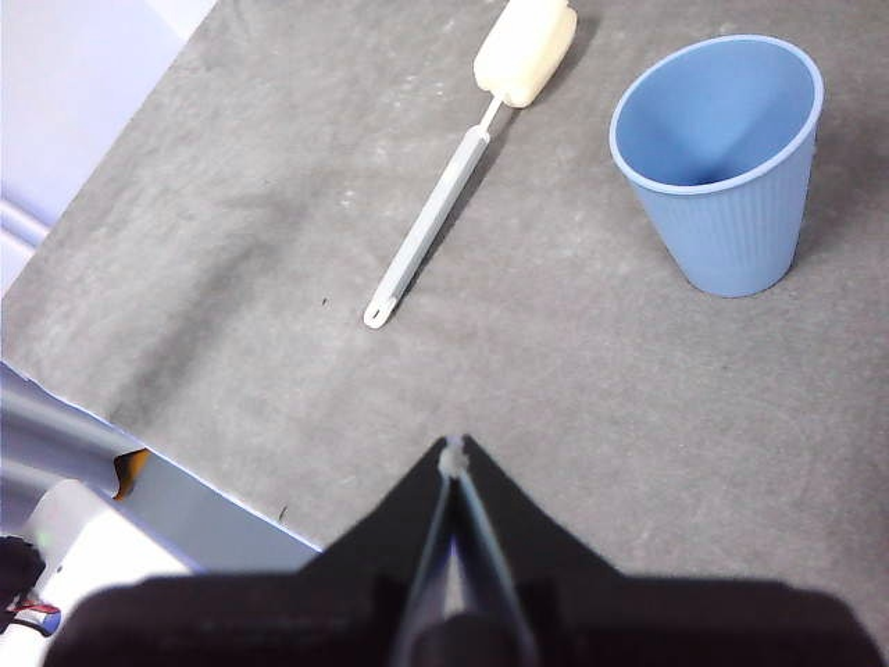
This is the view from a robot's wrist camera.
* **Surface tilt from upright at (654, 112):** 10°
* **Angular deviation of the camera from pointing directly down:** 40°
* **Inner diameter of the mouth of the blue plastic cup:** 7.7cm
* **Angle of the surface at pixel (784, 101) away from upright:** 15°
